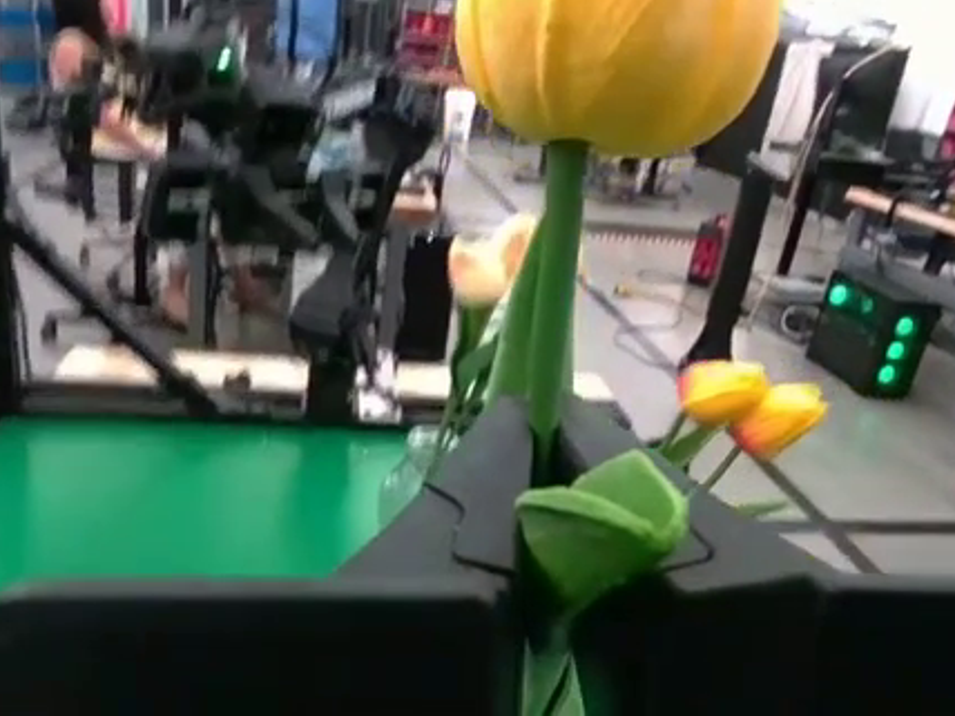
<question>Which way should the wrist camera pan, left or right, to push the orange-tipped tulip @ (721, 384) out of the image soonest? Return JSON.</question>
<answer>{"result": "left"}</answer>
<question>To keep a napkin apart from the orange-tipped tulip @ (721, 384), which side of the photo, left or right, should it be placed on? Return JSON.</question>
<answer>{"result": "left"}</answer>
